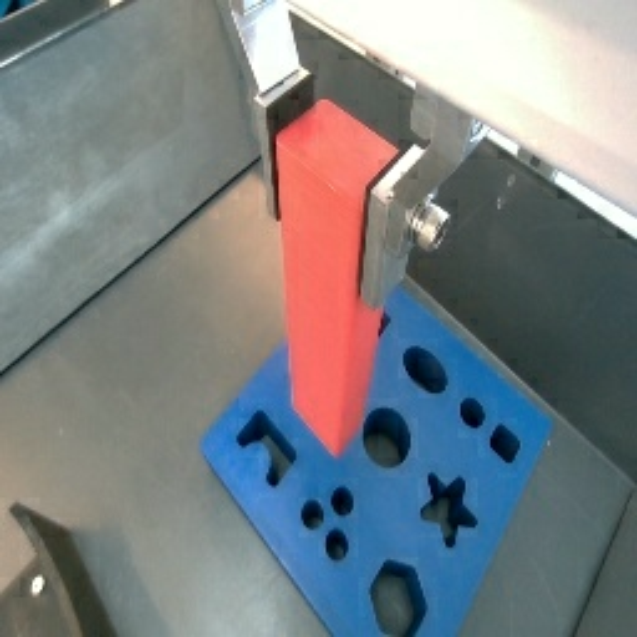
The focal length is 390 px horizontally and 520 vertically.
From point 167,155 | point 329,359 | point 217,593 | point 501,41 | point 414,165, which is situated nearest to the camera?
point 501,41

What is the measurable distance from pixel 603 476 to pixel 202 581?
1.271 ft

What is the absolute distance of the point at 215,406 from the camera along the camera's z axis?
41.3 cm

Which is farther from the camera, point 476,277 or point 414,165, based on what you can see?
point 476,277

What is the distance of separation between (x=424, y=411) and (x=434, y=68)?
0.306 m

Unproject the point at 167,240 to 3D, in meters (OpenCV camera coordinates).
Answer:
(-0.190, -0.078, 0.512)

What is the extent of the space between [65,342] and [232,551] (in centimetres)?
27.3

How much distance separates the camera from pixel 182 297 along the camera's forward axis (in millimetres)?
473

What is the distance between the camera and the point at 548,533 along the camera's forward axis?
1.161 feet

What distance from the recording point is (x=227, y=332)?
452 mm

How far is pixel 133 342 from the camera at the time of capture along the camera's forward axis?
0.448m

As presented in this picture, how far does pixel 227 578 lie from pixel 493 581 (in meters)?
0.235

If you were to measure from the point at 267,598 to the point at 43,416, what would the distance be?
0.279 meters

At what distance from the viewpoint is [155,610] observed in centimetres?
33.4

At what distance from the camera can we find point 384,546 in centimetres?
30.7

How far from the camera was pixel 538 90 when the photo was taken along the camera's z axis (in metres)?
0.063

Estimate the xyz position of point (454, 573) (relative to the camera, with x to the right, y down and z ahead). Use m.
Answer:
(0.110, 0.148, 0.297)

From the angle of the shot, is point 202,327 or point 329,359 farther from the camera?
point 202,327

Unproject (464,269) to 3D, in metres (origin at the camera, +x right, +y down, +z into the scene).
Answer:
(0.168, -0.040, 0.426)

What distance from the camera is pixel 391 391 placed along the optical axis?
0.362m

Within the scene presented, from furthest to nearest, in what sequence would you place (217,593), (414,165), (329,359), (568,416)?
(568,416) → (217,593) → (329,359) → (414,165)

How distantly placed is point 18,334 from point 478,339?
1.727 ft

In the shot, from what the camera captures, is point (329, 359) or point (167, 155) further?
point (167, 155)
